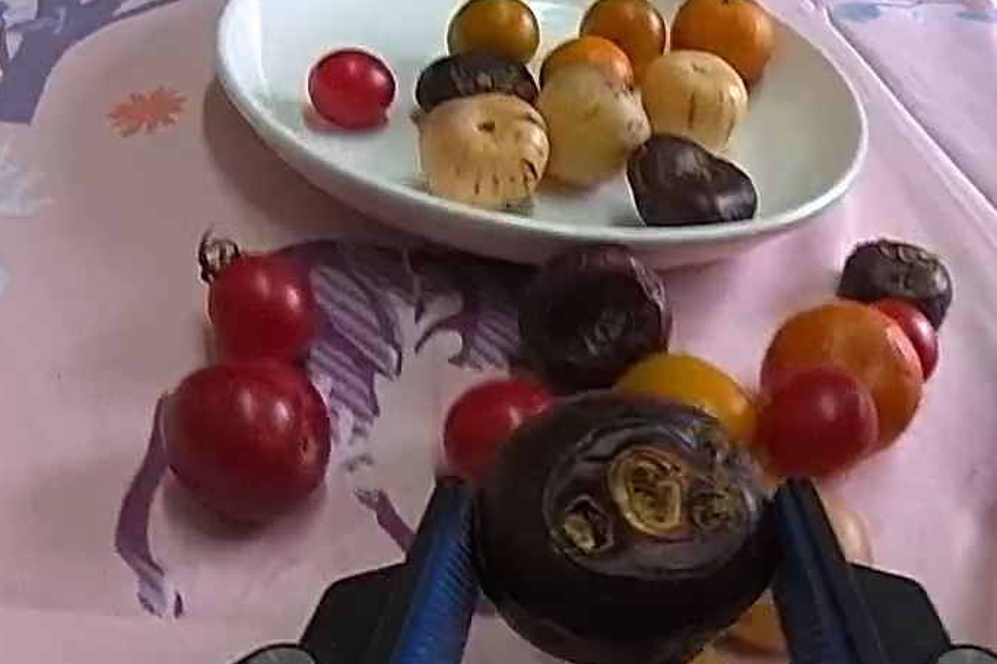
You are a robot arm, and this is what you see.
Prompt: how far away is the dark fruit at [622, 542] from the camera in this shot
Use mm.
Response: 109 mm

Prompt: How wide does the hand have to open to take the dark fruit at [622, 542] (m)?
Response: 0.038 m

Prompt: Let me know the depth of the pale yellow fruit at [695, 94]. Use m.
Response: 0.332 m

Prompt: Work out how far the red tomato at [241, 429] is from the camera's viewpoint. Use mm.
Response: 179 mm

